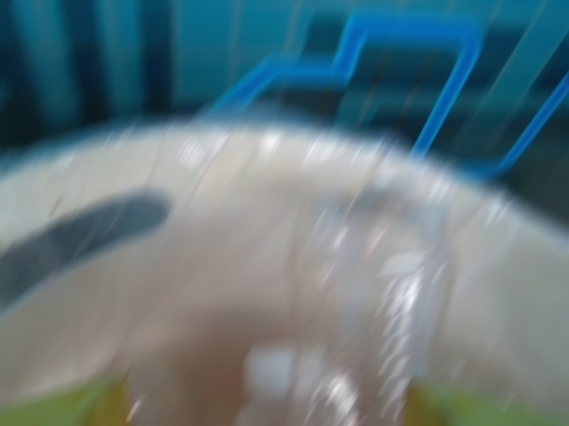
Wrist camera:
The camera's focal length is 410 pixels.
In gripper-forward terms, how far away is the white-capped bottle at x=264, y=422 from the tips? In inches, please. The along-axis distance from the fingertips to the white-capped bottle at x=264, y=422 works out to 2.4 in.
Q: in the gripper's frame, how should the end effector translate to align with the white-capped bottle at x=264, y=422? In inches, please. In the plane perpendicular to the gripper's axis, the tool must move to align with the white-capped bottle at x=264, y=422 by 0.0 in to the right and 3.1 in down.
